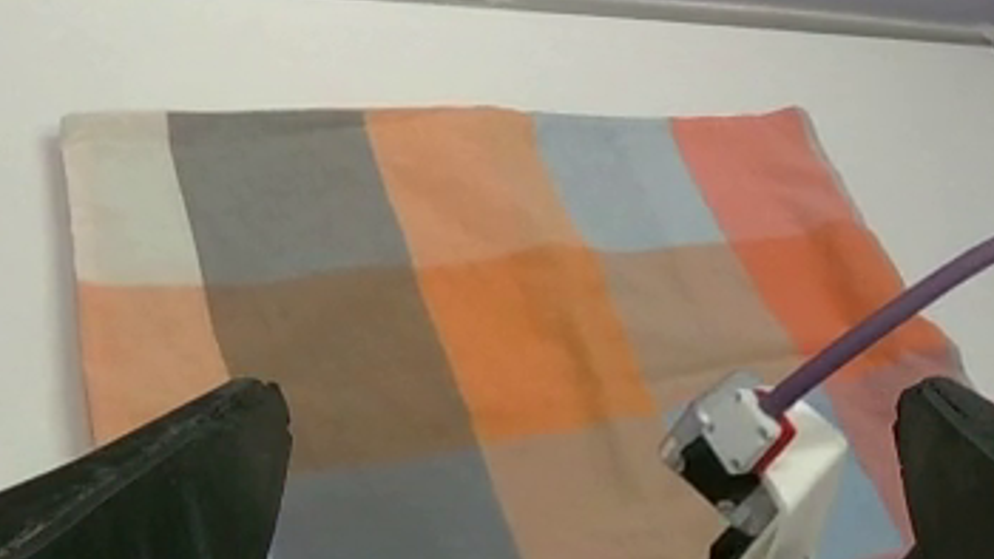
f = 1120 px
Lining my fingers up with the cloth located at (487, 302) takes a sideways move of 6.8 cm to the left.
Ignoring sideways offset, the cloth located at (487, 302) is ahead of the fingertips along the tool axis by 25.8 cm.
